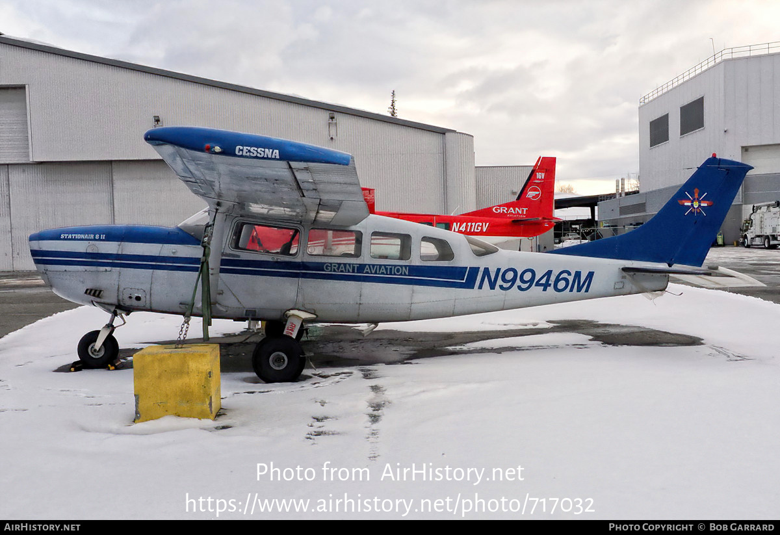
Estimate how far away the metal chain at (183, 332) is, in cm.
559.2
